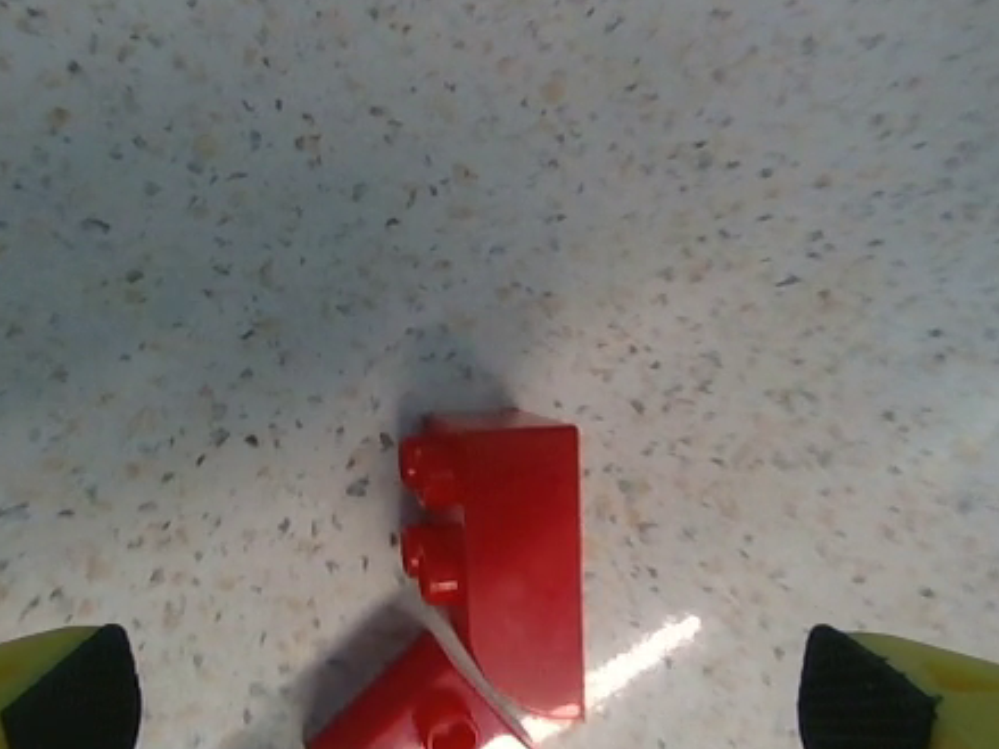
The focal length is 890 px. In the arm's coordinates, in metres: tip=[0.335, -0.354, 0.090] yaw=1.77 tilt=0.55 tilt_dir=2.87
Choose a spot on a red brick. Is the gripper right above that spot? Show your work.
Red brick: at (501, 542)
Where the gripper would land: (366, 541)
Error right in the picture ≈ 0.016 m
Error up in the picture ≈ 0.005 m
Picture right, in the arm's axes = (cos(yaw), sin(yaw)) = (cos(1.77), sin(1.77)) = (-0.198, 0.980)
Picture up, in the arm's axes = (-sin(yaw), cos(yaw)) = (-0.980, -0.198)
Move = error right × picture right + error up × picture up = 0.016 × (-0.198, 0.980) + 0.005 × (-0.980, -0.198) = (-0.008, 0.015) m
Target = tip + move = (0.335, -0.354) + (-0.008, 0.015) = (0.327, -0.339) m
Distance to move = √((-0.008)² + 0.015²) = 0.017 m
Lined up (within 0.02 m)? 0.017 < 0.02, so yes
